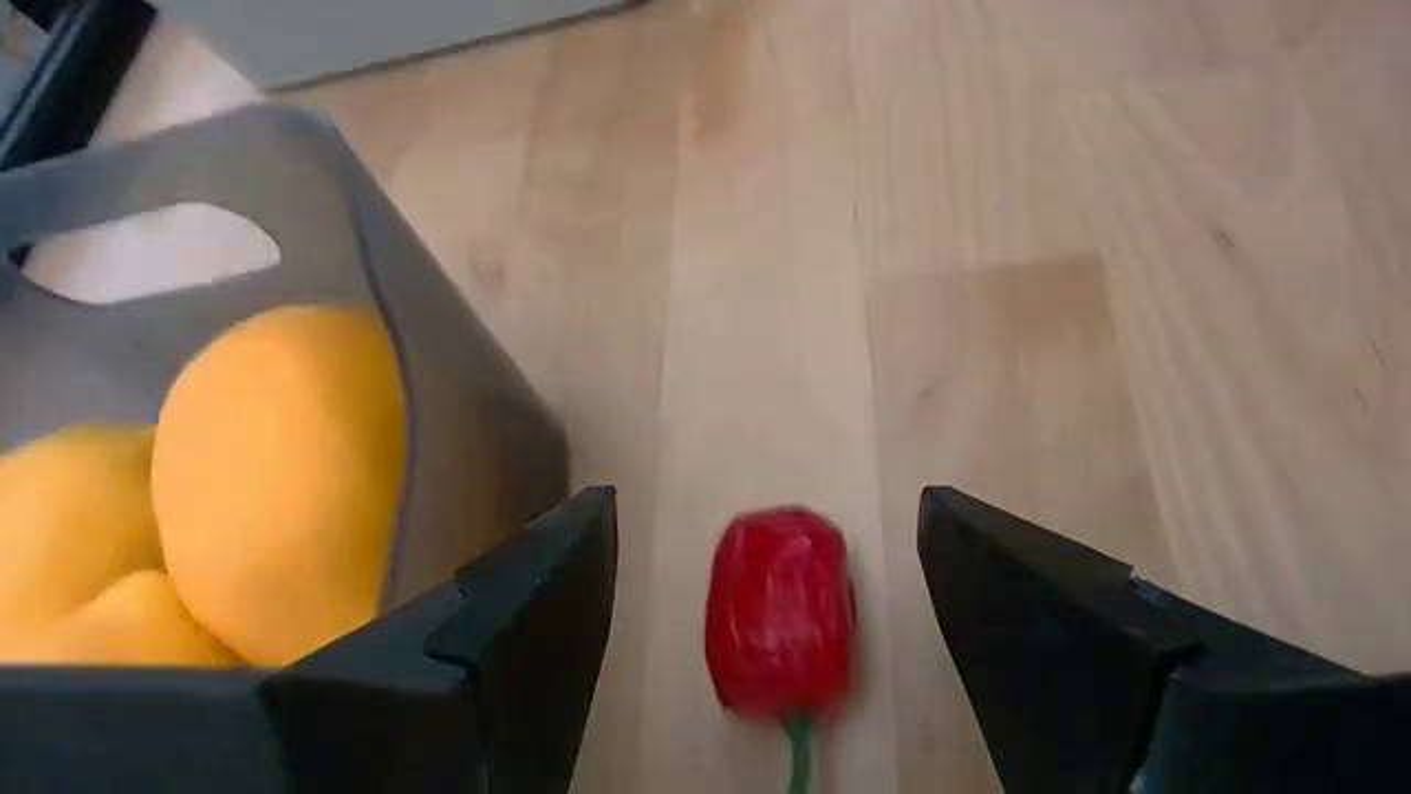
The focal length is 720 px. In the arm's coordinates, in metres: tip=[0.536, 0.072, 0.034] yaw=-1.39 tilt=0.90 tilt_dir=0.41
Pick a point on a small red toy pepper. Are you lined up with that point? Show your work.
Small red toy pepper: at (781, 609)
Where the gripper would land, going straight down: (788, 547)
Error right in the picture: about -0.001 m
Error up in the picture: about -0.010 m
Picture right, in the arm's axes = (cos(yaw), sin(yaw)) = (cos(-1.39), sin(-1.39)) = (0.180, -0.984)
Picture up, in the arm's axes = (-sin(yaw), cos(yaw)) = (0.984, 0.180)
Move = error right * picture right + error up * picture up = -0.001 * (0.180, -0.984) + (-0.010) * (0.984, 0.180) = (-0.010, -0.001) m
Goal = tip + move = (0.536, 0.072) + (-0.010, -0.001) = (0.526, 0.071) m
Length of the move = sqrt((-0.010)^2 + (-0.001)^2) = 0.010 m
Lined up (within 0.02 m)? 0.010 < 0.02, so yes
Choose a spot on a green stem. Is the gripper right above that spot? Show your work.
Green stem: at (801, 720)
Where the gripper would land, going straight down: (788, 547)
Error right in the picture: about -0.001 m
Error up in the picture: about -0.024 m
Picture right, in the arm's axes = (cos(yaw), sin(yaw)) = (cos(-1.39), sin(-1.39)) = (0.180, -0.984)
Picture up, in the arm's axes = (-sin(yaw), cos(yaw)) = (0.984, 0.180)
Move = error right * picture right + error up * picture up = -0.001 * (0.180, -0.984) + (-0.024) * (0.984, 0.180) = (-0.024, -0.003) m
Goal = tip + move = (0.536, 0.072) + (-0.024, -0.003) = (0.512, 0.069) m
Length of the move = sqrt((-0.024)^2 + (-0.003)^2) = 0.024 m
Lined up (within 0.02 m)? 0.024 >= 0.02, so no
